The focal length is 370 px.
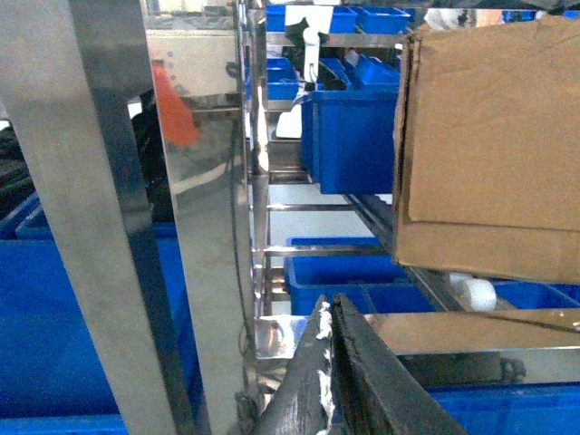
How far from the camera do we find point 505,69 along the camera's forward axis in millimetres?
274

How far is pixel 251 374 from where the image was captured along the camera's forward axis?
0.249 m

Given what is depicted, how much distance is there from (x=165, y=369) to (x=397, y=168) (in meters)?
0.251

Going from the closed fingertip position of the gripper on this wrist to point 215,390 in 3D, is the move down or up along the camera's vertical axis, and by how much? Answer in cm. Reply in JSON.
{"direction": "down", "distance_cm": 9.3}

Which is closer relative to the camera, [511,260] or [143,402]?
[143,402]

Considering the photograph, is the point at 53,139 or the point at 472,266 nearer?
the point at 53,139

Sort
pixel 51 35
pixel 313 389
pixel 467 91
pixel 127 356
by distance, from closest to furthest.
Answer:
pixel 313 389 < pixel 51 35 < pixel 127 356 < pixel 467 91

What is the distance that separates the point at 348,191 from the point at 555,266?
1.244 feet

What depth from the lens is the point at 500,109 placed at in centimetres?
28.3

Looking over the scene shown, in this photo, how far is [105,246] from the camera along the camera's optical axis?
0.186 meters

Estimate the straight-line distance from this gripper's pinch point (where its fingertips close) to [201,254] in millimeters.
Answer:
120

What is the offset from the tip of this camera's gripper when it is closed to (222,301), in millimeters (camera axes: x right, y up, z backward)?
(-55, -23, -119)

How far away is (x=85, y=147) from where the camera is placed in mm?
160

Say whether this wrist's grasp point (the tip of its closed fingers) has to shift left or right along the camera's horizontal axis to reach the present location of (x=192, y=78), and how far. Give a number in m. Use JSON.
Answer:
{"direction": "left", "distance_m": 0.056}

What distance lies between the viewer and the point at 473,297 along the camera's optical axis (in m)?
0.318

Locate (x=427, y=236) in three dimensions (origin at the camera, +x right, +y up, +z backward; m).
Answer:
(0.116, -0.009, -0.336)

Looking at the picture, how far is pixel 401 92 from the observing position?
31.8 centimetres

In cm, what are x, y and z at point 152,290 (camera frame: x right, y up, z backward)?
(-8.8, -3.9, -21.9)

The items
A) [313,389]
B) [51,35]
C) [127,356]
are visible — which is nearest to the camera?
[313,389]

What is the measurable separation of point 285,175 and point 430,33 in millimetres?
681

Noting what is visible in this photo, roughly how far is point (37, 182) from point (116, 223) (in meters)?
0.039

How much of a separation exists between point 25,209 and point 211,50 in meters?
0.722

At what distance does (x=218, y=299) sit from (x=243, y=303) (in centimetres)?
1.5

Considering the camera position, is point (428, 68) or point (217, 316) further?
point (428, 68)

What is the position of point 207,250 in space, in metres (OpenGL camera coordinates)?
(-0.051, -0.014, -0.202)

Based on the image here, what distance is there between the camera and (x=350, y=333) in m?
0.082

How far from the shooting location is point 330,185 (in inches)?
25.76
